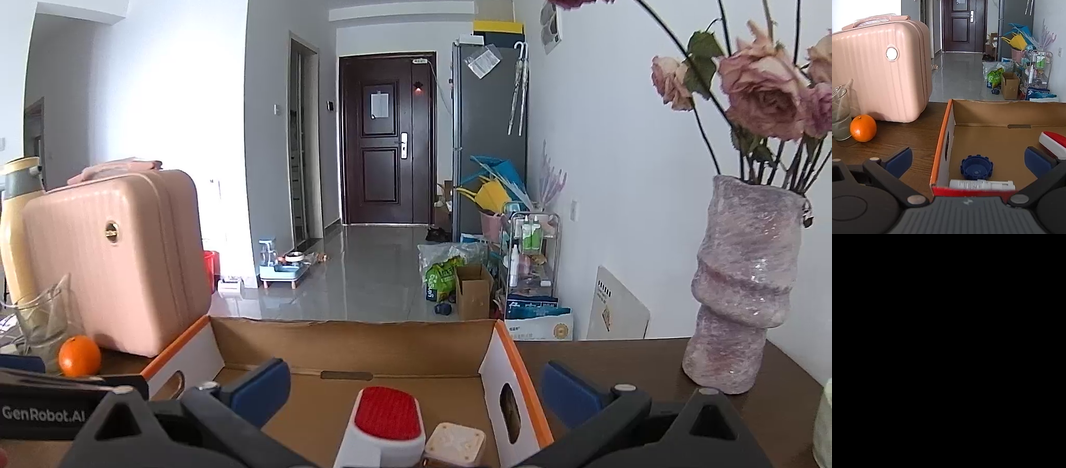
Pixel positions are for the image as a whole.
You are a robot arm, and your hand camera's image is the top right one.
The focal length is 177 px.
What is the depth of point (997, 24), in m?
4.075
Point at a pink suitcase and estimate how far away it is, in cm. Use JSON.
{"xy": [875, 68], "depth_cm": 32.6}
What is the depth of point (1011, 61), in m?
2.608
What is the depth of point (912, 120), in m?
0.392
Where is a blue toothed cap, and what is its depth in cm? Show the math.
Position in the image: (977, 166)
Endpoints: (960, 167), (993, 167)
Size in the image = 993 - 960 = 33 px
Physical size ≈ 5.4 cm
Distance = focal length * physical size / size in the image = 177 * 5.4 / 33 = 29.0 cm
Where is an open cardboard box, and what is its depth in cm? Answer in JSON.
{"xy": [1013, 114], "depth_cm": 39.1}
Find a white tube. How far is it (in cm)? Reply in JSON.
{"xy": [981, 184], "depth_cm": 19.4}
